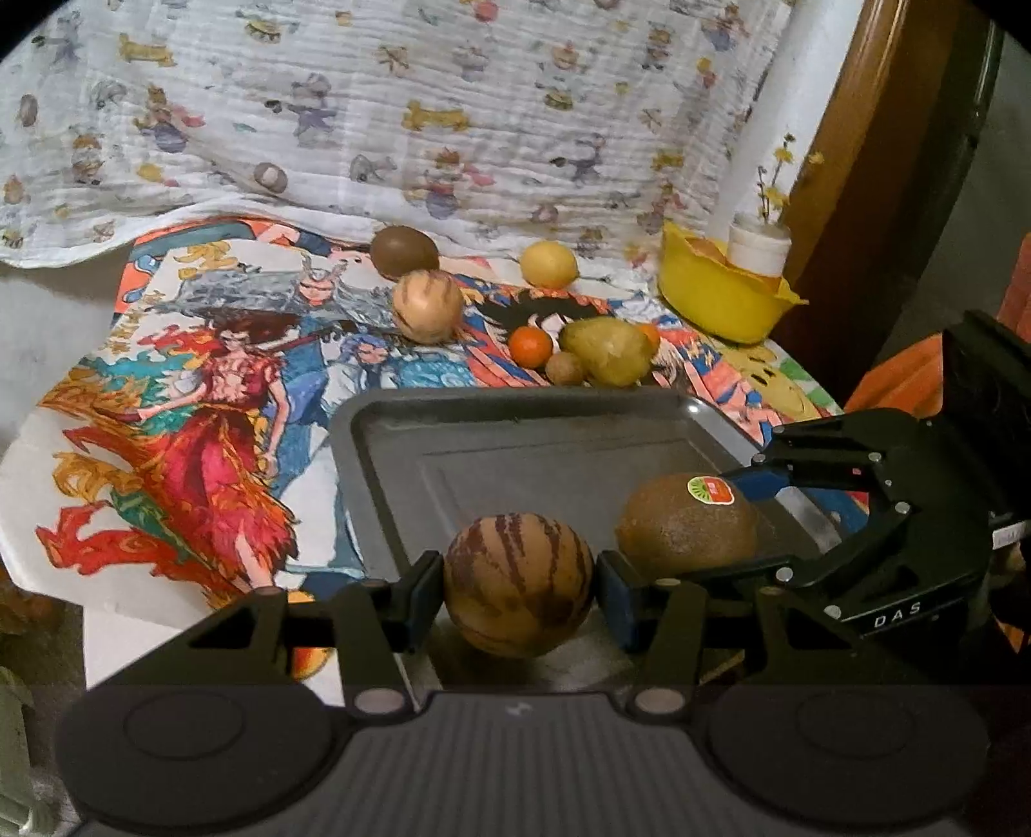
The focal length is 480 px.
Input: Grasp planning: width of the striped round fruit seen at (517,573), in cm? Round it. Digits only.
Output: 4
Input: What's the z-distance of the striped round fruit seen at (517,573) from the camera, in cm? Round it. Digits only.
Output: 14
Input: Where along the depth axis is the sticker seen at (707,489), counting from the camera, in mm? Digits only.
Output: 198
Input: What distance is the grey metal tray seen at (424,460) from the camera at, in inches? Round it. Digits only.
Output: 10
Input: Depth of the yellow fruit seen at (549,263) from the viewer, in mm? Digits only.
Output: 481
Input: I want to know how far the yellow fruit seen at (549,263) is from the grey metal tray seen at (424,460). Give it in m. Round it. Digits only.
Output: 0.32
